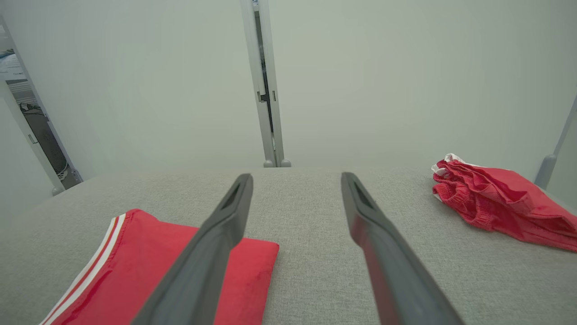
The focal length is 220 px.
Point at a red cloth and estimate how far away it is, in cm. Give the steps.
Position in the image: (499, 202)
Opposite edges: (499, 231), (517, 173)
Span in the image = √((517 - 499)² + (231 - 173)²) = 61 px
Real span ≈ 8.0 cm
Distance from the camera = focal length × real span / span in the image = 220 × 8.0 / 61 = 28.9 cm
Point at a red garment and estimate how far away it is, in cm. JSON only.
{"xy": [111, 289], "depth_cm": 23.2}
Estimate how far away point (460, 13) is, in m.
0.60
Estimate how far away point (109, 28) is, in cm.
75.9
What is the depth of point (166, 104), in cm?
84.8
